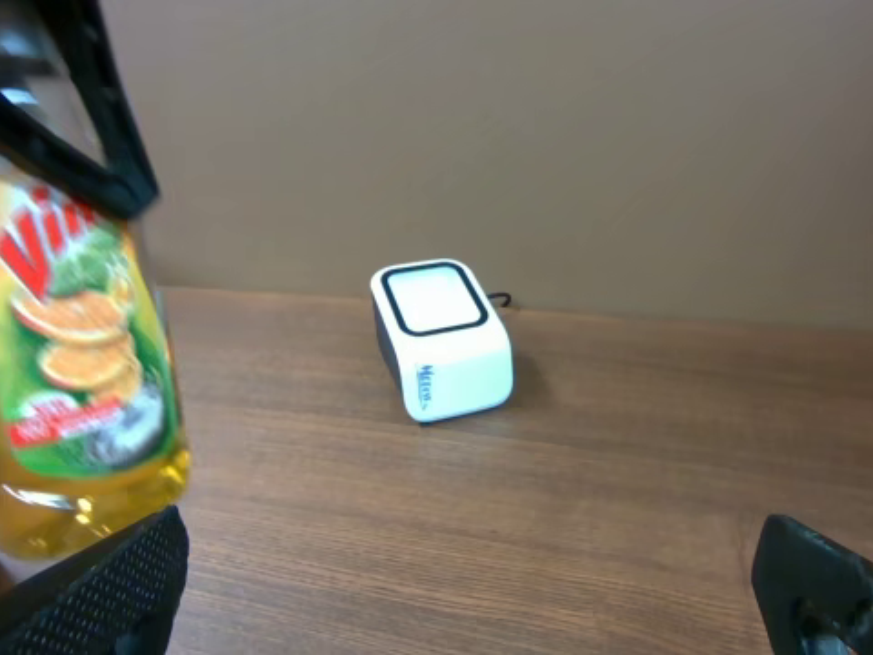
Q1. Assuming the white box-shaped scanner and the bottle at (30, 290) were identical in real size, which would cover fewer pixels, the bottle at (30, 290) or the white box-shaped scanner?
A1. The white box-shaped scanner

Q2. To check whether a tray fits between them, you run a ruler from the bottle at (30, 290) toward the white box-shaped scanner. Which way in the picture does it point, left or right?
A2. Right

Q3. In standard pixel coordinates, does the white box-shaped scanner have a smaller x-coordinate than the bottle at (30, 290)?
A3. No

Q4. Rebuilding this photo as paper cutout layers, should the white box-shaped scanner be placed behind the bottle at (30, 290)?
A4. Yes

